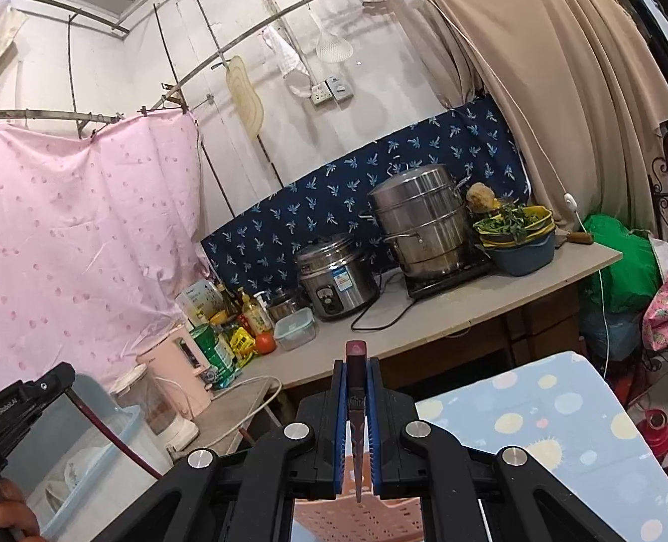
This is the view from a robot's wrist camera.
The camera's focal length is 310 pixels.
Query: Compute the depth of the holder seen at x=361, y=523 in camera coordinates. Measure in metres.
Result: It's roughly 0.270m from the lens.
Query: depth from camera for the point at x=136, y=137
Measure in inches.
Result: It's about 40.9in away.
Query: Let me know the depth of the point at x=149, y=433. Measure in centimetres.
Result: Looks like 48.6cm.
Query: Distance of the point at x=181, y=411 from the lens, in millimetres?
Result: Roughly 755mm from the viewpoint.
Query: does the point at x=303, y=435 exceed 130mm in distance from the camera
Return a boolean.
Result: False
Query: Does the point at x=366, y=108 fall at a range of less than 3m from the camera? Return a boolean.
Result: True
